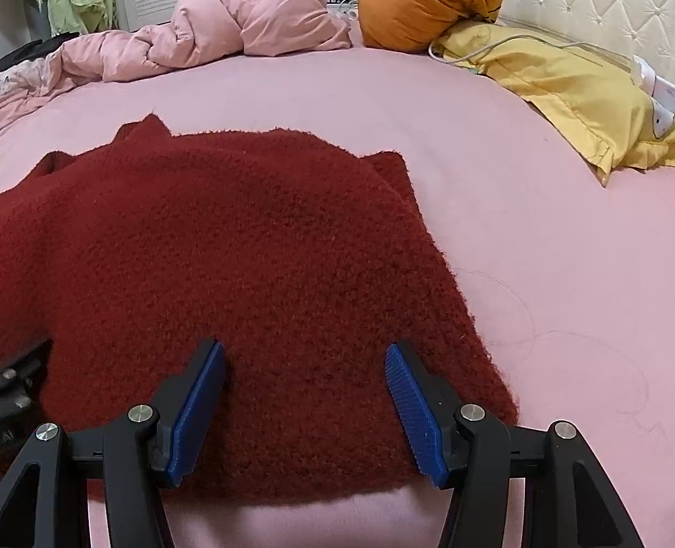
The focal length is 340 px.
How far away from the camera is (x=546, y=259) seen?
0.188 m

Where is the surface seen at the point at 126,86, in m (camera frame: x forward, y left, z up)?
(0.563, 0.466, 0.424)

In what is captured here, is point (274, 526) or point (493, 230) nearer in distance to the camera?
point (274, 526)

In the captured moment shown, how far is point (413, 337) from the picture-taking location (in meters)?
0.127

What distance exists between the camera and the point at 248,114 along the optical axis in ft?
1.177

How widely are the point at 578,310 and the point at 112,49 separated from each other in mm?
1026

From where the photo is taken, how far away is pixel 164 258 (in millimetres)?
150

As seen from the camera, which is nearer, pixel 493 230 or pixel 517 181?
pixel 493 230

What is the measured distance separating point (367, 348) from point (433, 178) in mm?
172

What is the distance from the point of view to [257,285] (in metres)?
0.141

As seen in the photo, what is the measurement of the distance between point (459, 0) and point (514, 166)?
0.531m

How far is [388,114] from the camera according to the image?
347 millimetres

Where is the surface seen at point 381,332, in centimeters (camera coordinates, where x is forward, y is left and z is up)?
(12.9, -1.7, -2.3)

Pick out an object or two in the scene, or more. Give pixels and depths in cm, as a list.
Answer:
- pink bed (552,245): 19.8 cm

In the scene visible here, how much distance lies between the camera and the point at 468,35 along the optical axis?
537 millimetres

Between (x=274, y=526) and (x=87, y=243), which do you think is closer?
(x=274, y=526)

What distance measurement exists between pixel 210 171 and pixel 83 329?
0.118 metres

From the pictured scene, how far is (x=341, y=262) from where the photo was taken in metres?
0.145
